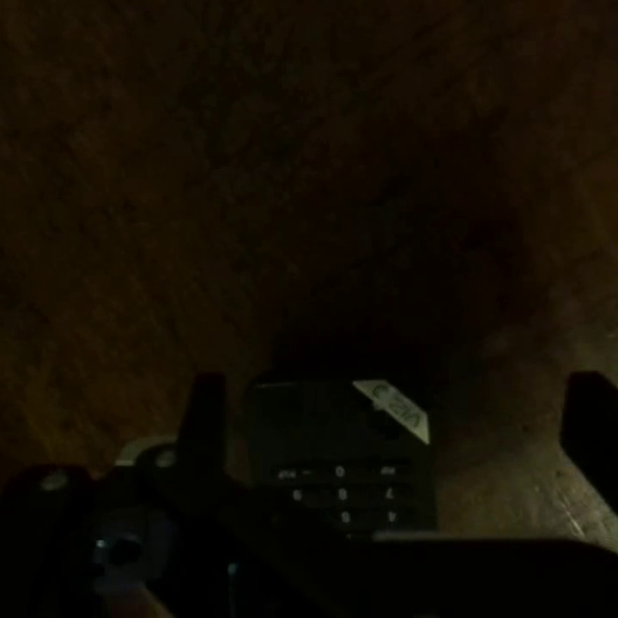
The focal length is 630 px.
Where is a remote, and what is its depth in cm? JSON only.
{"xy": [340, 429], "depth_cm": 18.2}
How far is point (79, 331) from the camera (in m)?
0.22
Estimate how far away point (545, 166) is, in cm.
18.0
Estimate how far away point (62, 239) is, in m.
0.21
